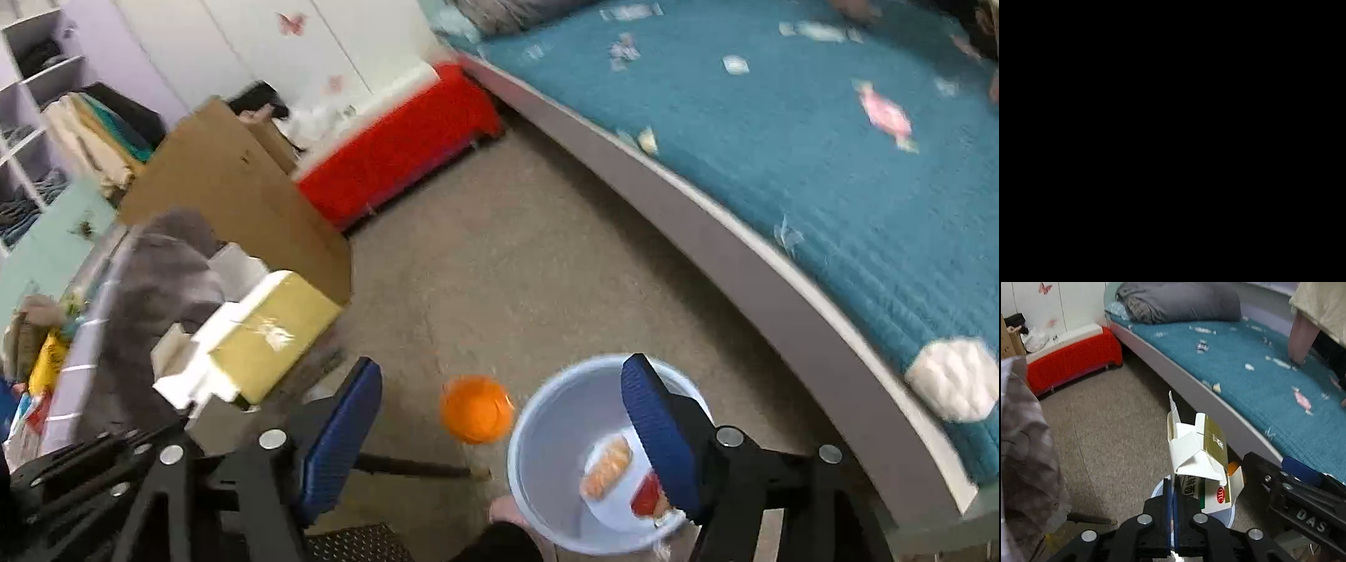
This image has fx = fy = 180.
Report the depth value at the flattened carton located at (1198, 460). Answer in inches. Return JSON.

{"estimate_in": 4.3}

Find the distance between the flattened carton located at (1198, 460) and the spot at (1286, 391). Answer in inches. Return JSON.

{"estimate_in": 24.9}

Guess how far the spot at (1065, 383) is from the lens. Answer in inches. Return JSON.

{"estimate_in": 51.5}

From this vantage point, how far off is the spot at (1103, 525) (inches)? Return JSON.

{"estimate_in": 24.1}

